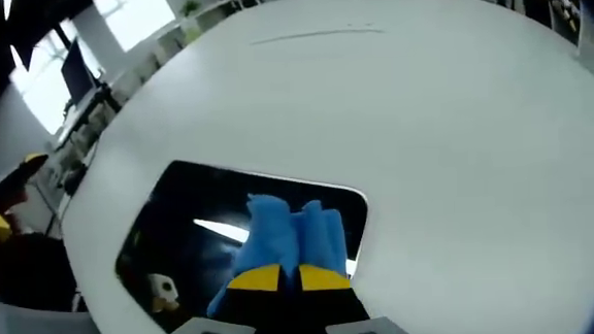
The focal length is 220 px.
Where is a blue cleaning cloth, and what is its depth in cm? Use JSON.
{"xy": [286, 238], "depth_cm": 11.2}
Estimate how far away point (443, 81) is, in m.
0.182
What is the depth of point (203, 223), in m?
0.173
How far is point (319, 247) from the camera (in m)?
0.108
